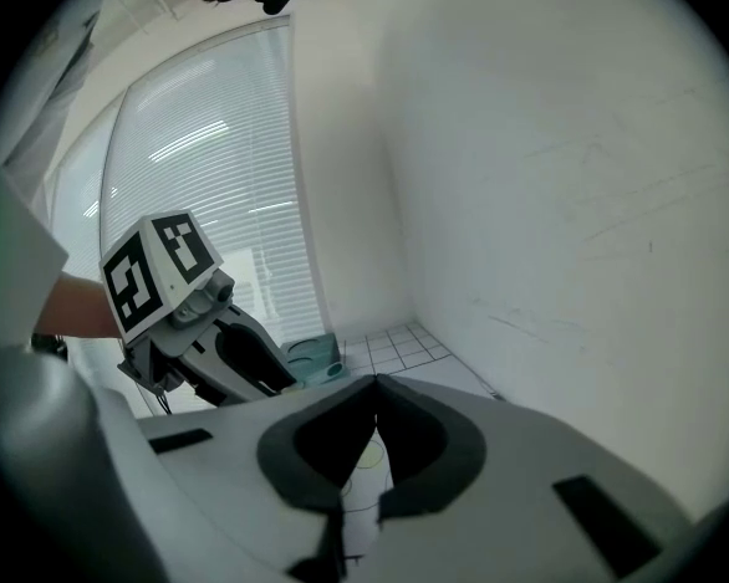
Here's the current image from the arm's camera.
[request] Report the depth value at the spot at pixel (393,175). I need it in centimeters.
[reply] Depth: 50.7 cm.
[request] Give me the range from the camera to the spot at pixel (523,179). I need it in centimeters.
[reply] Roughly 14.0 cm from the viewpoint.
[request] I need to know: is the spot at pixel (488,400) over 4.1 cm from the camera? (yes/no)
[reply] yes
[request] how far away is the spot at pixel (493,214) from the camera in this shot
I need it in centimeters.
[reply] The camera is 19.9 cm from the spot at pixel (493,214).
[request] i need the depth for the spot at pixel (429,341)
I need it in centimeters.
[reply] The depth is 45.5 cm.
